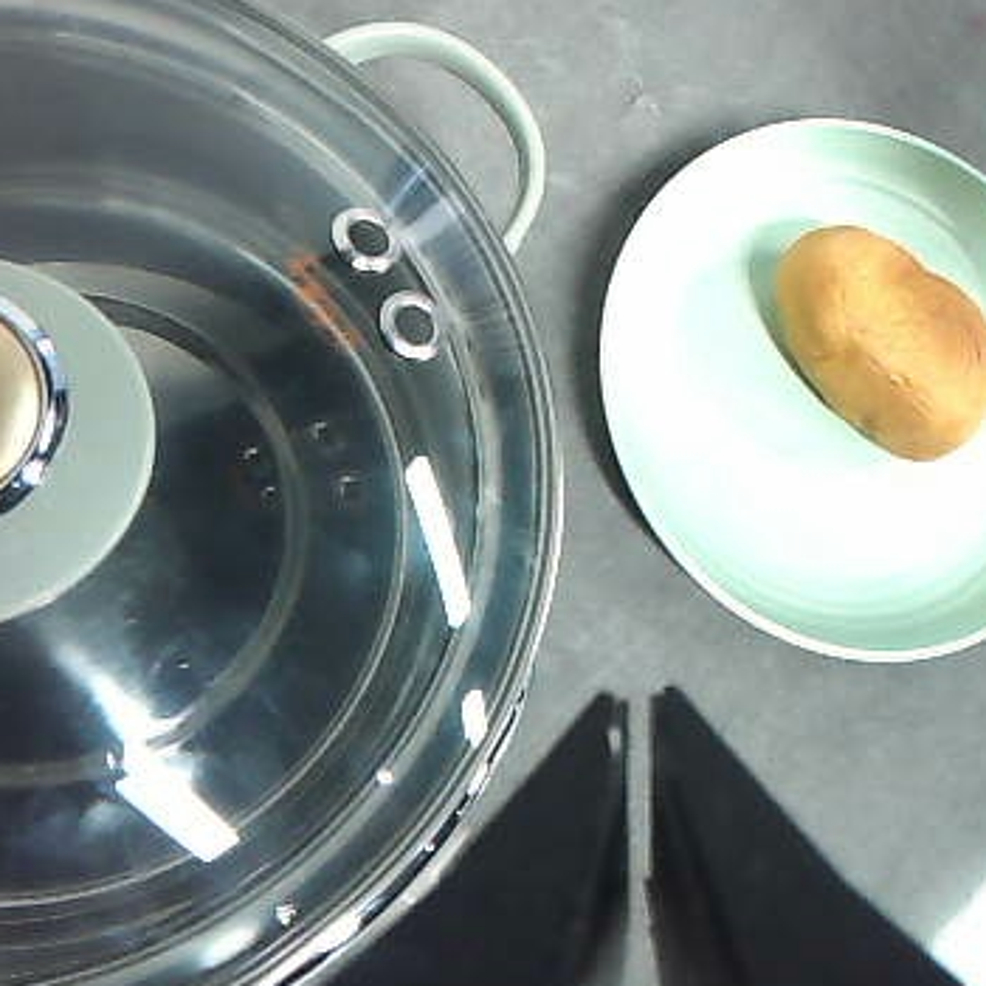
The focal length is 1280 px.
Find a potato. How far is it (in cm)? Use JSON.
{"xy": [891, 342], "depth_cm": 45.5}
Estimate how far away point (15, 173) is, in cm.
35.0
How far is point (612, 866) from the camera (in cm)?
9.6
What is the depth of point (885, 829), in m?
0.46
